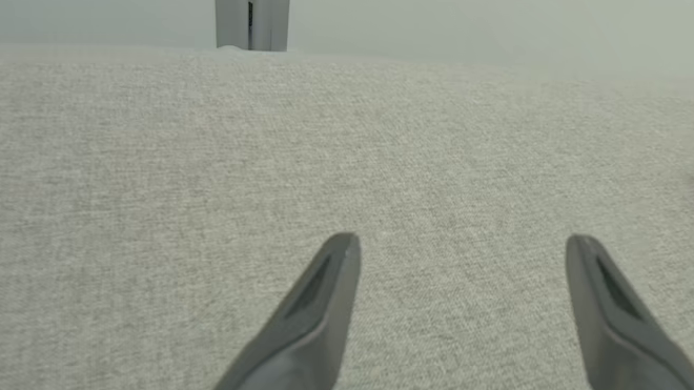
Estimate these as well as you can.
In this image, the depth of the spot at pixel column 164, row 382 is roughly 131 mm.
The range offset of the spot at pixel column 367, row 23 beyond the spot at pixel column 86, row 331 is 489 mm.
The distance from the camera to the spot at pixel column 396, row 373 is 137 mm.
